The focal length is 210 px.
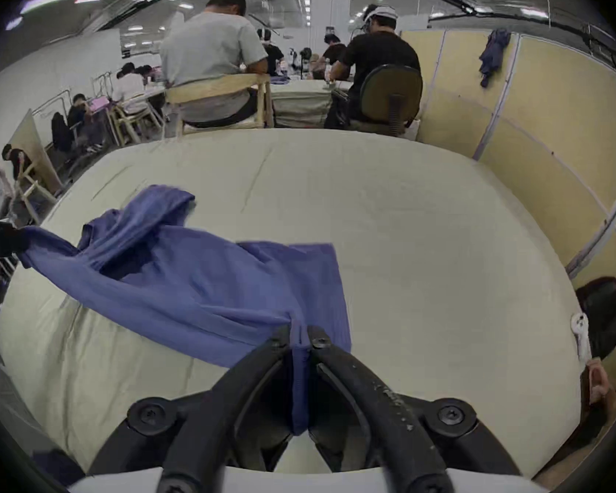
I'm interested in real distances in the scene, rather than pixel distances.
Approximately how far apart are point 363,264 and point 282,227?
16.0 cm

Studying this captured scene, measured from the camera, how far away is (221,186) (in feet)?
1.53

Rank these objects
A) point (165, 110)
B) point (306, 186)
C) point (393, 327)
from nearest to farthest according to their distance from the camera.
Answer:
point (393, 327), point (306, 186), point (165, 110)

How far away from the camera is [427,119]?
159.4 cm

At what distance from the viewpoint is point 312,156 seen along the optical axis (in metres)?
0.58

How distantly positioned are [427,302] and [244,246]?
0.31 meters

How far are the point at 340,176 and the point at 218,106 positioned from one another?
31.25 inches

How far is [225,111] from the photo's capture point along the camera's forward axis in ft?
2.80

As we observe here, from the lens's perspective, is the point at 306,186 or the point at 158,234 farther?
the point at 306,186

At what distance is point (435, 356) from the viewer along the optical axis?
0.764 ft

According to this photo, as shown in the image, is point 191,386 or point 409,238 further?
point 409,238

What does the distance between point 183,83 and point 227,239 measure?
916 millimetres

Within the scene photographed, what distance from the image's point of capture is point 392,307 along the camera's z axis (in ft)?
0.93

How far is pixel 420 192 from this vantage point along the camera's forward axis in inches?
19.17

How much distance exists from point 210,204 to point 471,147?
65.74 inches

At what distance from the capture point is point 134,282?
0.26 meters

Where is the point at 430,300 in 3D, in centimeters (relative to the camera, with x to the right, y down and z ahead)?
(19.6, 8.8, 29.0)

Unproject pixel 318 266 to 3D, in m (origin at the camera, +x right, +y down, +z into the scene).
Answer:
(0.016, 0.031, 0.320)

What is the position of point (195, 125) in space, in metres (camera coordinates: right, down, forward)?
(-0.625, -0.661, 0.916)

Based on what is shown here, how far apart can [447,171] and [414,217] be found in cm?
36.5

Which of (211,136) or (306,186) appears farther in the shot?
(211,136)

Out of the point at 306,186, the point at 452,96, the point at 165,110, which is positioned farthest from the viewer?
the point at 165,110

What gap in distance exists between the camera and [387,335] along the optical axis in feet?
0.85
